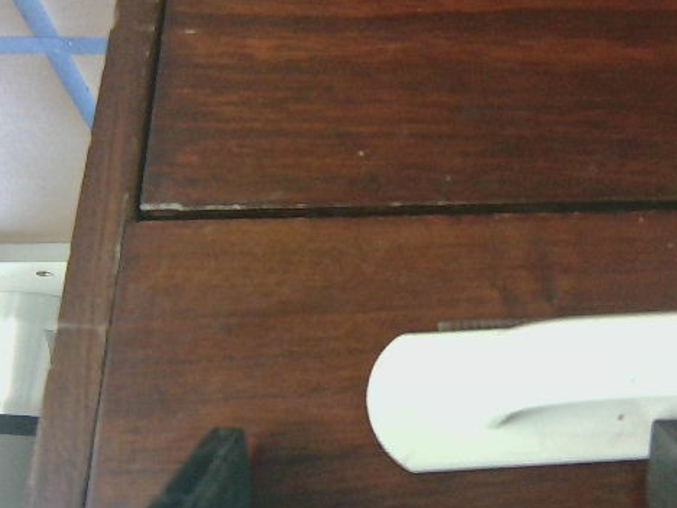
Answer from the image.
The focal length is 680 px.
Q: Specify the displacement of the fingertips to the drawer at [381, 70], resolved along the gripper's left-right, up-down and forward-back axes.
(a) left: 1.6 centimeters, then down: 8.3 centimeters, then forward: 4.8 centimeters
(b) left: 1.6 centimeters, then up: 8.3 centimeters, then forward: 4.8 centimeters
A: b
